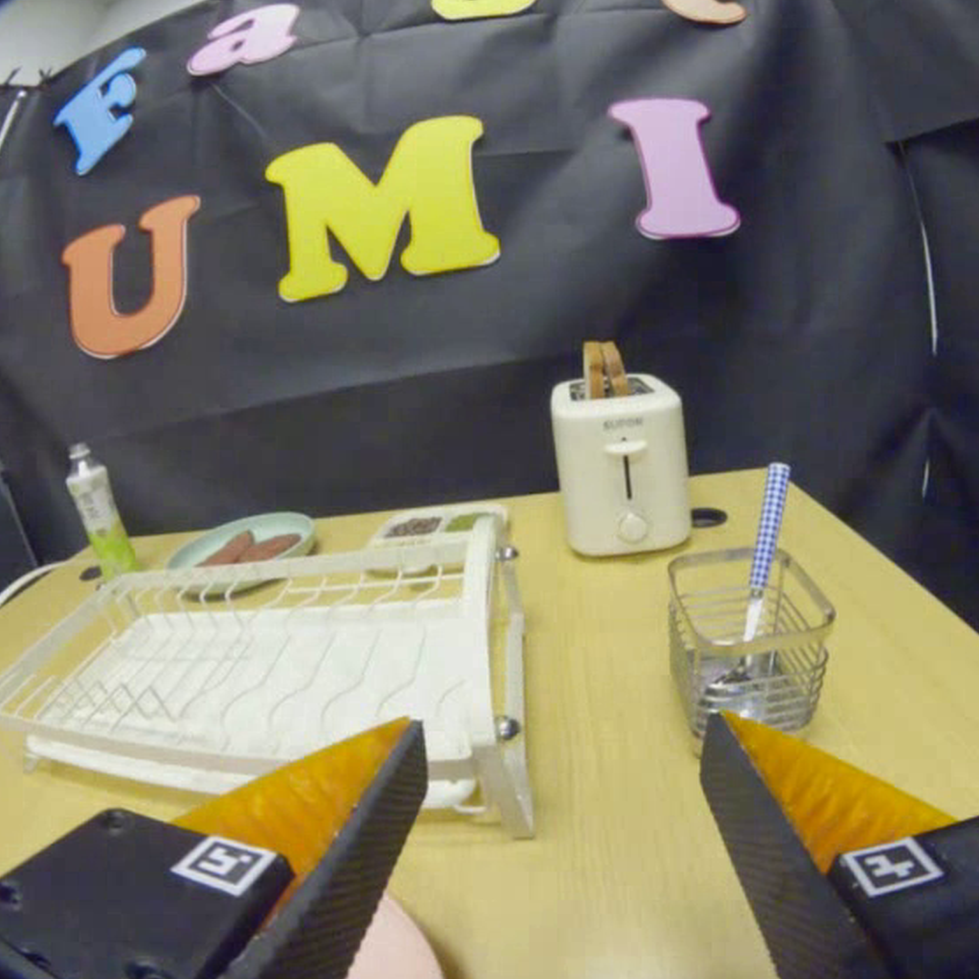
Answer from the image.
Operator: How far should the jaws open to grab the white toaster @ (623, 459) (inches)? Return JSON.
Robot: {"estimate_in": 4.6}
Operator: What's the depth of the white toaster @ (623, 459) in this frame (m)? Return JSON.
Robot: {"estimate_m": 0.504}
